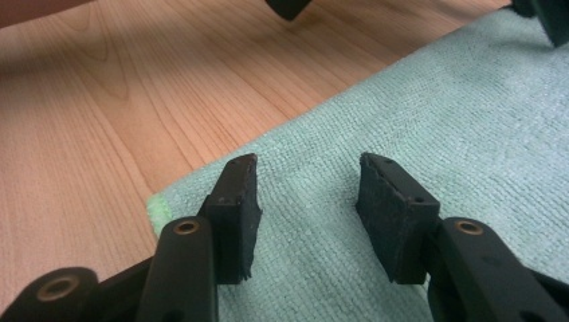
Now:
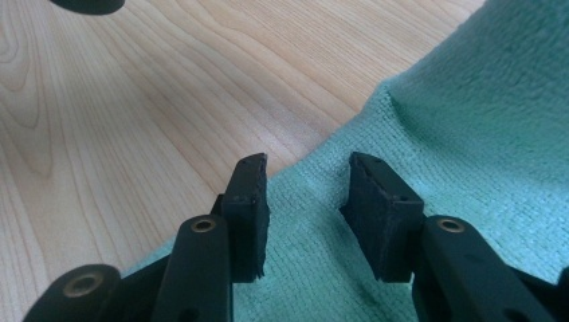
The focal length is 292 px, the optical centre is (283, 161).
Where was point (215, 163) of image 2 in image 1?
[280, 91]
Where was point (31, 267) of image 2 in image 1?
[124, 166]
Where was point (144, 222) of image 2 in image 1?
[222, 134]
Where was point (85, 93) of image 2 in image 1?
[148, 34]
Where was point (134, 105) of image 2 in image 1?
[198, 45]
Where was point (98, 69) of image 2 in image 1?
[158, 15]
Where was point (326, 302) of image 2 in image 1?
moved
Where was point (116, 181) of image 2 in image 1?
[190, 103]
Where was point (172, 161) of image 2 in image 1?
[240, 89]
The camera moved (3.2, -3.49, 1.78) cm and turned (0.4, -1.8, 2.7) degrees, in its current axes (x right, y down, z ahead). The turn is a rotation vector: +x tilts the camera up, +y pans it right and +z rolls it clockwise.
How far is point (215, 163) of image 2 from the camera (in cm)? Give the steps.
Match in image 1: (280, 91)
Lens distortion: small
Corrected for the turn = (280, 91) rotated by (-0.4, 1.8, -2.7) degrees = (286, 93)
Parallax in x = 286 - 215 = 71 px
Pixels from centre = 286 - 283 = 3 px
Depth = (focal length × move right - pixels from centre × move ahead) / parallax = (292 × 3.2 - 3 × 1.78) / 71 = (934.4 - 5.34) / 71 = 929.06 / 71 = 13.1 cm
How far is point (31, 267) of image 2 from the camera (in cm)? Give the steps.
Match in image 1: (124, 166)
Lens distortion: small
Corrected for the turn = (124, 166) rotated by (-0.4, 1.8, -2.7) degrees = (136, 175)
Parallax in x = 136 - 31 = 105 px
Pixels from centre = 136 - 283 = -147 px
Depth = (focal length × move right - pixels from centre × move ahead) / parallax = (292 × 3.2 - (-147) × 1.78) / 105 = (934.4 - (-261.66)) / 105 = 1196.06 / 105 = 11.4 cm
